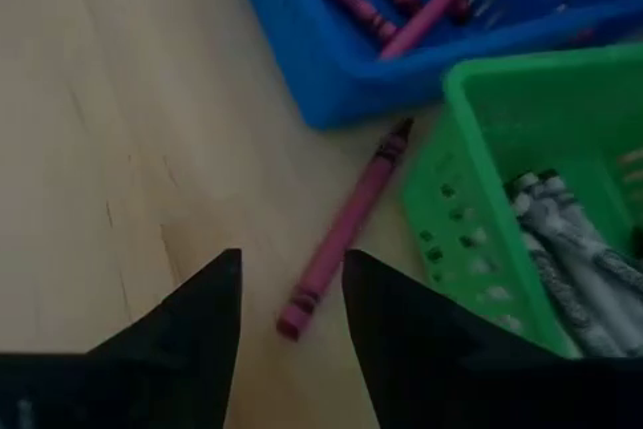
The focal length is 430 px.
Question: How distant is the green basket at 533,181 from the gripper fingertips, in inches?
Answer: Distance is 4.0 inches.

